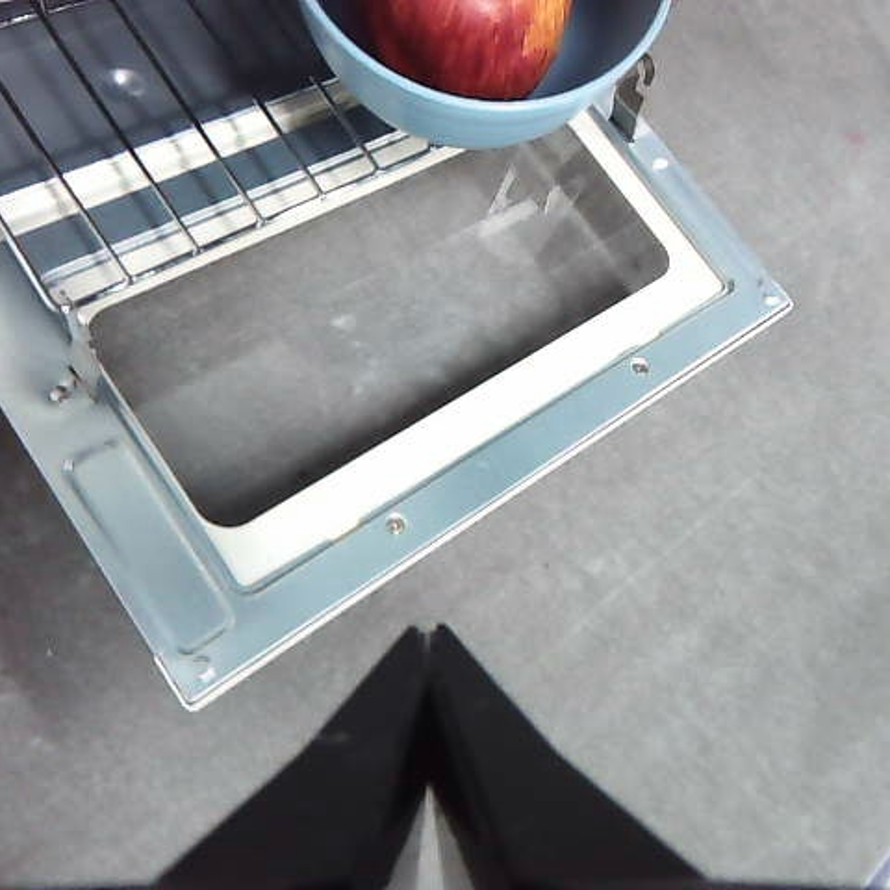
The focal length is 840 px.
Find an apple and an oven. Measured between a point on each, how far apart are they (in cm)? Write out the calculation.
Apple: pixel (466, 47), depth ≈ 27.5 cm
Oven: pixel (280, 334), depth ≈ 34.5 cm
Difference in the image plane ≈ 11.1 cm
Depth difference = 34.5 − 27.5 = 7.0 cm
Distance = √(difference in the image plane² + depth difference²) = √(11.1² + 7.0²) = 13.1 cm
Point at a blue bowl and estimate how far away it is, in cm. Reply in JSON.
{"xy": [631, 28], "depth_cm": 28.3}
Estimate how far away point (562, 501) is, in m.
0.35
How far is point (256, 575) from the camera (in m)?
0.27
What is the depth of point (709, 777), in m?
0.33
